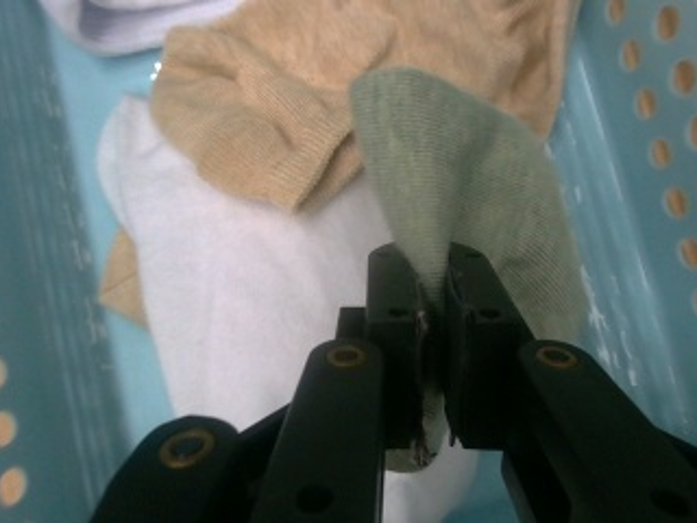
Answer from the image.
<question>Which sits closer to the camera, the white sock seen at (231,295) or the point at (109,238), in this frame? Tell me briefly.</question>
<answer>The white sock seen at (231,295).</answer>
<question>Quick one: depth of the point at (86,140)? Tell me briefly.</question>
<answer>Looks like 6.2 in.</answer>
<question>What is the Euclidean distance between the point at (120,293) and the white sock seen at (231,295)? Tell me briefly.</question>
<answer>Somewhere around 1.7 in.</answer>
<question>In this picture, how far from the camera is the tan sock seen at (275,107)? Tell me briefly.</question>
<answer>About 5.3 in.</answer>
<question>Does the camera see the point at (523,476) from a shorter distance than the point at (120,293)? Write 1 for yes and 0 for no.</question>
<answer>1</answer>
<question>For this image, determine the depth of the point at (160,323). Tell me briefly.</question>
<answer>Approximately 5.0 in.</answer>
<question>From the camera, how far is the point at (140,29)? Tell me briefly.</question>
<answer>It's roughly 6.0 in from the lens.</answer>
